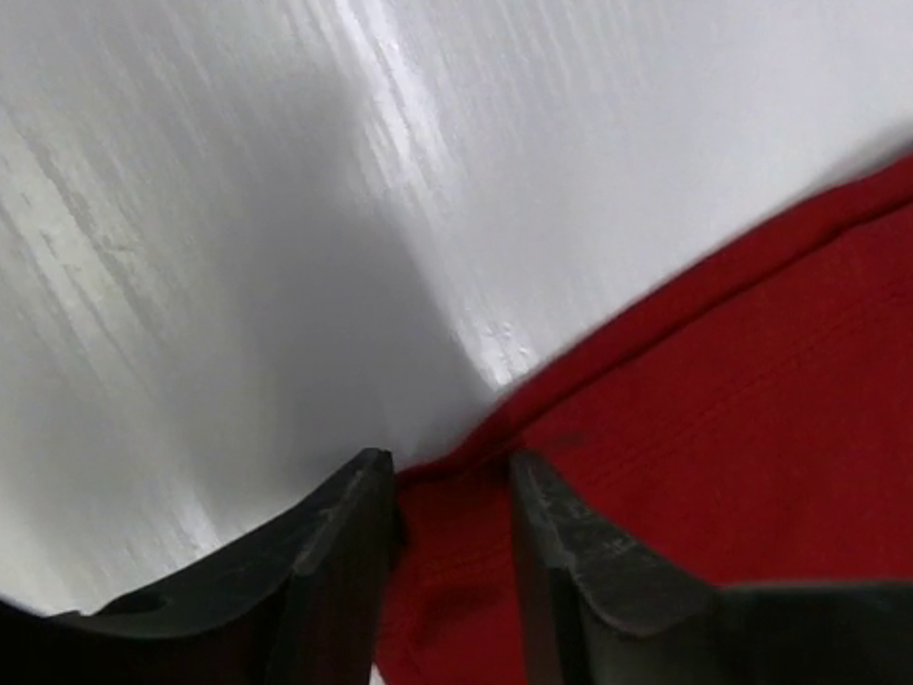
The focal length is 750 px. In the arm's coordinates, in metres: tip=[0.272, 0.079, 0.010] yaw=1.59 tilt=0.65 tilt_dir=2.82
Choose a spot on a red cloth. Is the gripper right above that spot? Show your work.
Red cloth: pixel (841, 400)
Where the gripper would land: (439, 461)
Offset right in the image ≈ 0.091 m
Offset up in the image ≈ 0.006 m
Image right, in the arm's axes = (cos(yaw), sin(yaw)) = (cos(1.59), sin(1.59)) = (-0.019, 1.000)
Image up, in the arm's axes = (-sin(yaw), cos(yaw)) = (-1.000, -0.019)
Move = offset right * image right + offset up * image up = 0.091 * (-0.019, 1.000) + 0.006 * (-1.000, -0.019) = (-0.008, 0.091) m
Target = tip + move = (0.272, 0.079) + (-0.008, 0.091) = (0.264, 0.170) m
Distance to move = sqrt((-0.008)^2 + 0.091^2) = 0.091 m
Lined up (within 0.02 m)? 0.091 >= 0.02, so no
